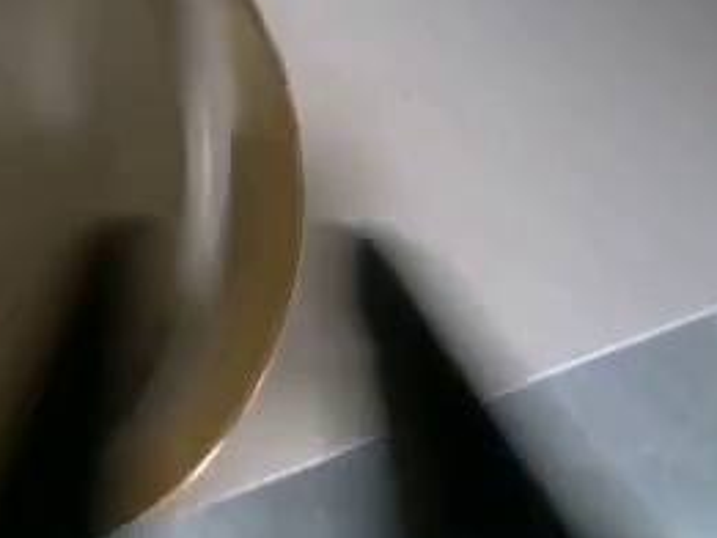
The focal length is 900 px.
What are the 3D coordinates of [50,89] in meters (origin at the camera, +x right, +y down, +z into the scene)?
(-0.054, -0.032, 0.152)

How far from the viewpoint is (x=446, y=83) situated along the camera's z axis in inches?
7.28

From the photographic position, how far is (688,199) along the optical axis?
0.589ft

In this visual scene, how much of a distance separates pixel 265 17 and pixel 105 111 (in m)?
0.051

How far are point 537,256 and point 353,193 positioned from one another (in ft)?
0.122

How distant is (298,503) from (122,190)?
1.593 ft

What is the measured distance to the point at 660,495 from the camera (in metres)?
0.580

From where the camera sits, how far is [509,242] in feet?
0.603

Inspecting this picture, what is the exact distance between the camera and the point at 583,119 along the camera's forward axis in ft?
0.596

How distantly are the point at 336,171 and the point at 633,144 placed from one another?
55 mm

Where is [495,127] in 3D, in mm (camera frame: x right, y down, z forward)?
(25, -28, 184)

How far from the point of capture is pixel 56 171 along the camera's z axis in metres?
0.154

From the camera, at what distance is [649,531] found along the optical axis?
1.926 feet

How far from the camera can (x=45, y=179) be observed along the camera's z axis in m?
0.154

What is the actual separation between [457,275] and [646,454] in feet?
1.426

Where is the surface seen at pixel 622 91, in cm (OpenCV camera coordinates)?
(4.8, -3.3, 18.1)

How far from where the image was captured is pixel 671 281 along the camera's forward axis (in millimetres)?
180

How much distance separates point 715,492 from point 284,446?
45.3cm
